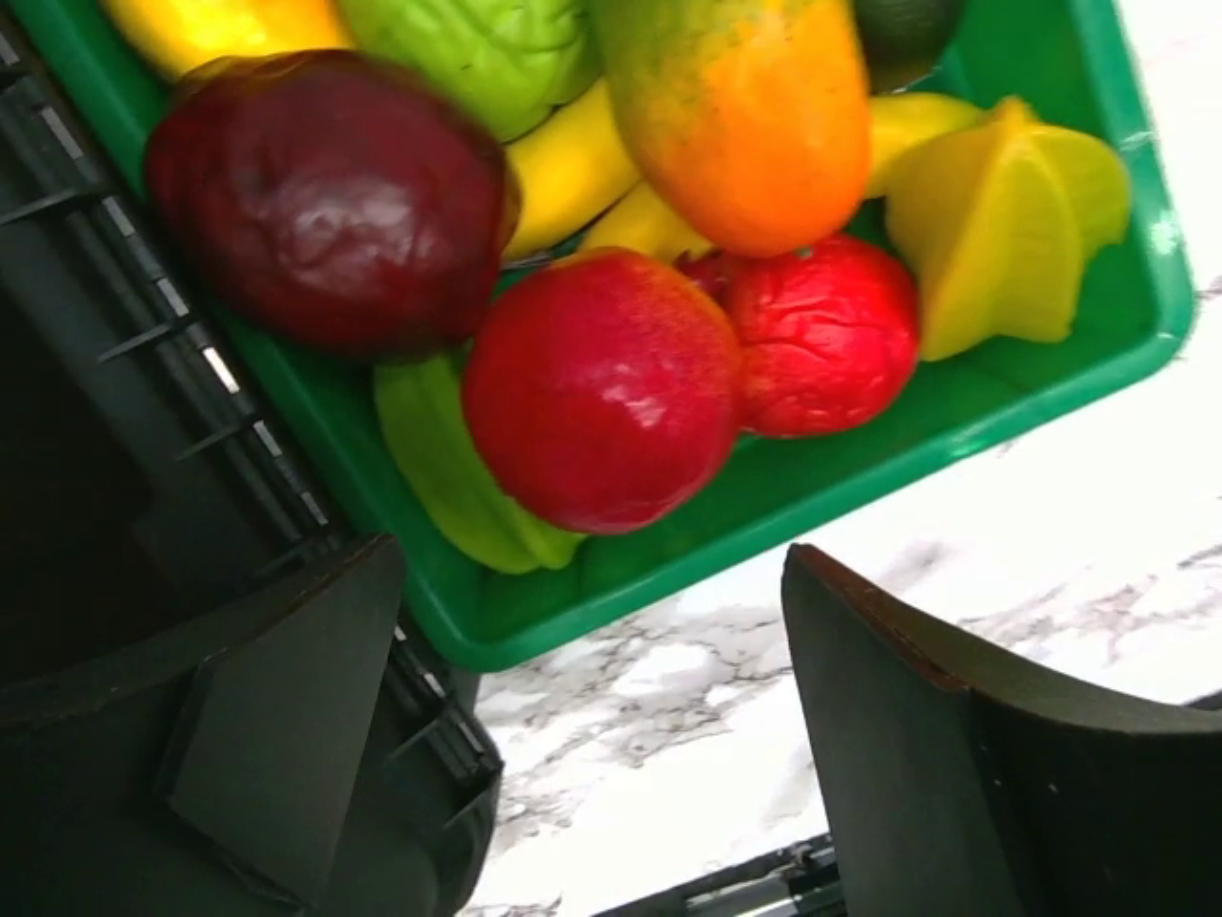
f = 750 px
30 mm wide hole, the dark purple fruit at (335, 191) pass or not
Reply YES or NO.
NO
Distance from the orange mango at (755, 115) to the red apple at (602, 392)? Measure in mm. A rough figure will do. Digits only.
70
